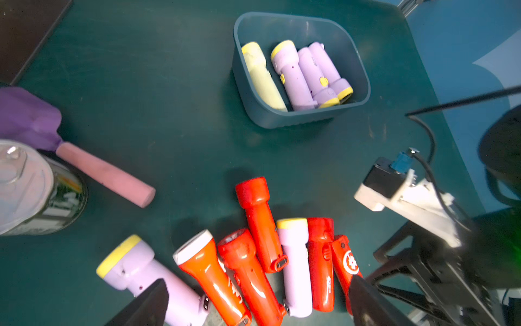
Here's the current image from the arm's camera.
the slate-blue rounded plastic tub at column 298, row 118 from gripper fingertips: 23.9 cm
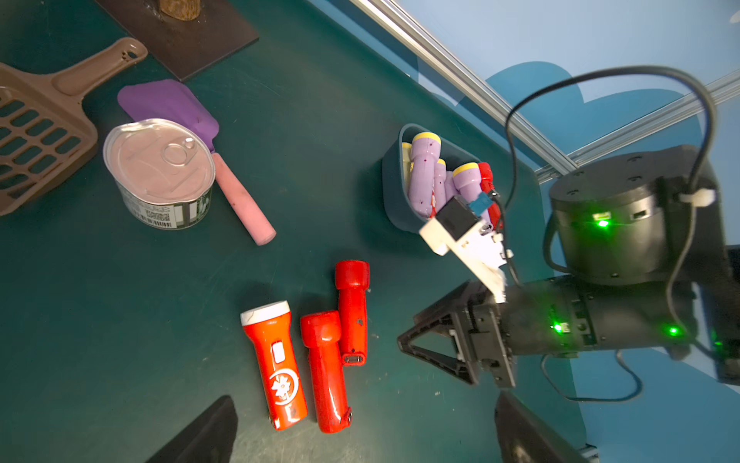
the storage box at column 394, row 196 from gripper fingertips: 32.3 cm
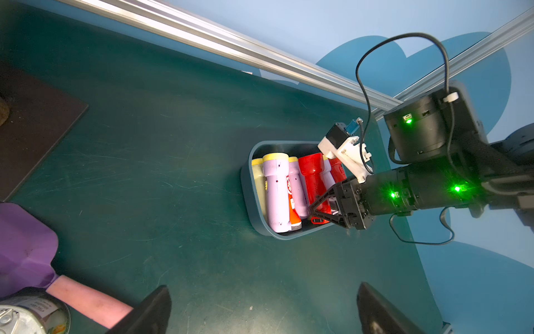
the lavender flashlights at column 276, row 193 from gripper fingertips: 20.8 cm
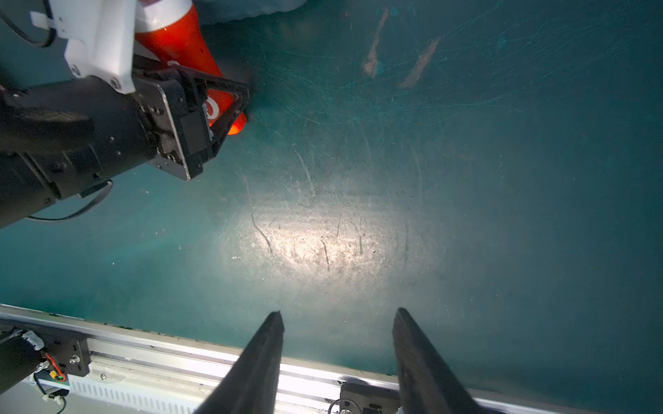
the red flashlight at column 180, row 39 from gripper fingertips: 19.8 cm
